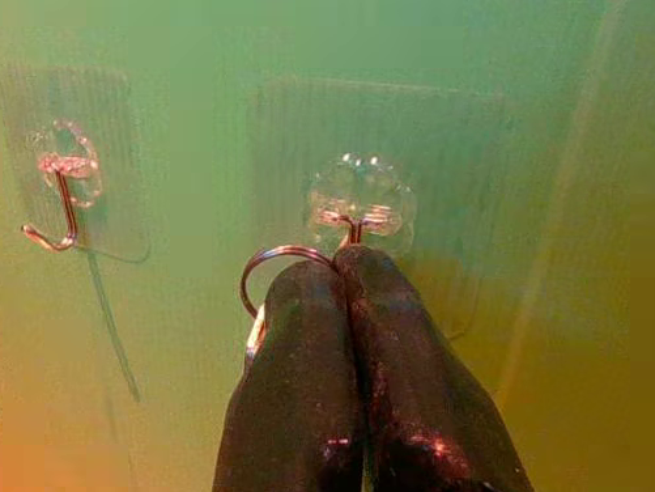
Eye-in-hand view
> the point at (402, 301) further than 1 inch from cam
Yes
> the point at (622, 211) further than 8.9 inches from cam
No
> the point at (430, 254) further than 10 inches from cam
No
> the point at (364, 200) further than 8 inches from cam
No
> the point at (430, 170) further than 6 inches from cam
No
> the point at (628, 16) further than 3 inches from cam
Yes
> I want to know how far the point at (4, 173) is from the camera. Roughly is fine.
7 inches
